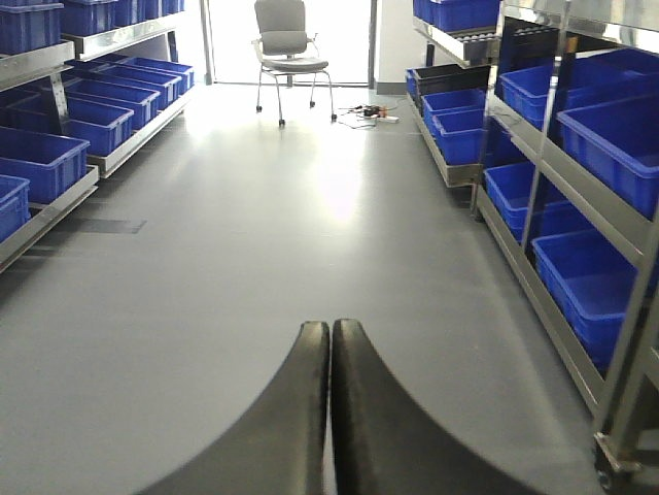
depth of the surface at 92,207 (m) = 2.5
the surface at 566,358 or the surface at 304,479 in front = surface at 304,479
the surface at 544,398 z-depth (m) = 1.4
